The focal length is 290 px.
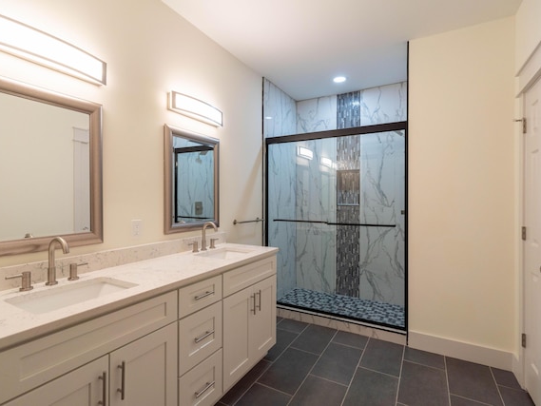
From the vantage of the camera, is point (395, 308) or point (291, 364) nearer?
point (291, 364)

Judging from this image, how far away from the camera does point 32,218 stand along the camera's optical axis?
137 centimetres

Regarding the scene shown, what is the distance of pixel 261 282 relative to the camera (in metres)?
2.20

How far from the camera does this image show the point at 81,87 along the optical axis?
1.55 meters

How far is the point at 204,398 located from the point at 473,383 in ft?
6.10

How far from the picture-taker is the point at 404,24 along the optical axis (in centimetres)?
237

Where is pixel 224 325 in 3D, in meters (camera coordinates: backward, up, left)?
(-1.79, -0.76, 0.29)

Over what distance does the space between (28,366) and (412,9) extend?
9.70 ft

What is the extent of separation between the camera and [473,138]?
2382 mm

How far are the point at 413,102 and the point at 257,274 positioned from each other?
2.02 meters

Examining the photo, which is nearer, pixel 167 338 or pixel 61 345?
pixel 61 345

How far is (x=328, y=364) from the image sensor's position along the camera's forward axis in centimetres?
226

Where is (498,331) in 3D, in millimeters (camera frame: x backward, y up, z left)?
(-2313, -997, -1766)

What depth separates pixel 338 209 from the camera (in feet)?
12.1

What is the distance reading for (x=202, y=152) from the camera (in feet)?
7.95

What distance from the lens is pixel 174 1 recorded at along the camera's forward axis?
2.04 metres

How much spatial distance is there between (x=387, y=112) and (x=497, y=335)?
8.37 feet

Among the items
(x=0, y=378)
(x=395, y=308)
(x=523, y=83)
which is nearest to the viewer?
(x=0, y=378)

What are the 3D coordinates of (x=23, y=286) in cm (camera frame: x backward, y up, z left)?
(-124, -37, 109)

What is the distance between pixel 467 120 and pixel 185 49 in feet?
7.64

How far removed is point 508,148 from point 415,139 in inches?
25.2

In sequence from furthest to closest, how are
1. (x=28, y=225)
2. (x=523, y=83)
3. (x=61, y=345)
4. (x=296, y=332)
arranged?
1. (x=296, y=332)
2. (x=523, y=83)
3. (x=28, y=225)
4. (x=61, y=345)

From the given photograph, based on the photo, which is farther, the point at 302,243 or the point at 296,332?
the point at 302,243
